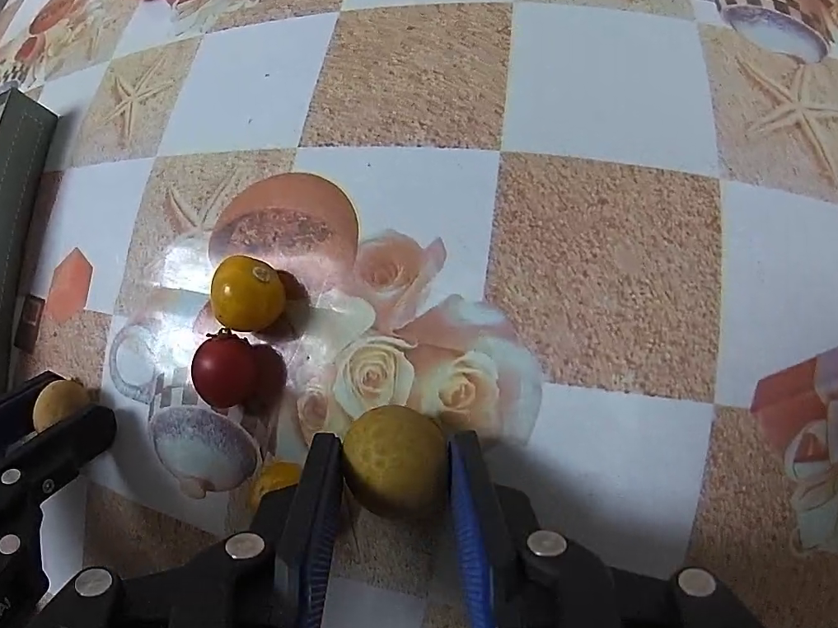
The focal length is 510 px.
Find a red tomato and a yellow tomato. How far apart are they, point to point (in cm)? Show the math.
Red tomato: at (223, 368), depth ~ 13.5 cm
Yellow tomato: at (246, 286), depth ~ 13.5 cm
Difference in the image plane ~ 2.4 cm
Depth difference = 13.5 - 13.5 = 0.0 cm
Straight-line distance = sqrt(difference in the image plane**2 + depth difference**2) = sqrt(2.4**2 + 0.0**2) = 2.4 cm
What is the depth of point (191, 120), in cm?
17.8
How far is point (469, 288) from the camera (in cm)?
13.6
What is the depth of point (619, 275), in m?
0.125
